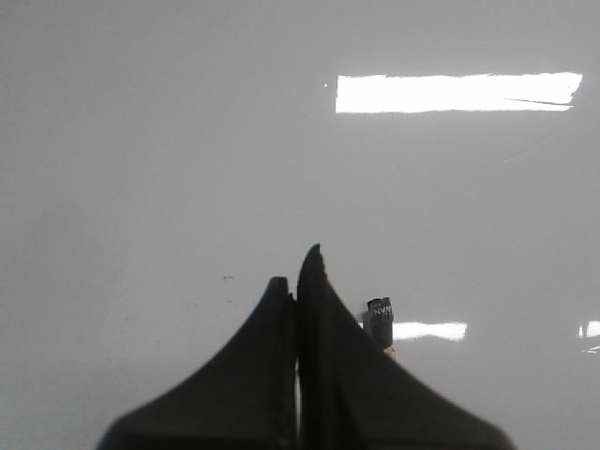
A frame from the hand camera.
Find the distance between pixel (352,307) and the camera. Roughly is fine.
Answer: The estimated depth of pixel (352,307) from the camera is 434 mm.
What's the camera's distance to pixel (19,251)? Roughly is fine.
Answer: Along the camera's viewing axis, pixel (19,251) is 439 mm out.
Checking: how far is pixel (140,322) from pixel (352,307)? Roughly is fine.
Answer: Pixel (140,322) and pixel (352,307) sit about 197 mm from each other.
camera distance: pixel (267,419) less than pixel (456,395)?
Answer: Yes.
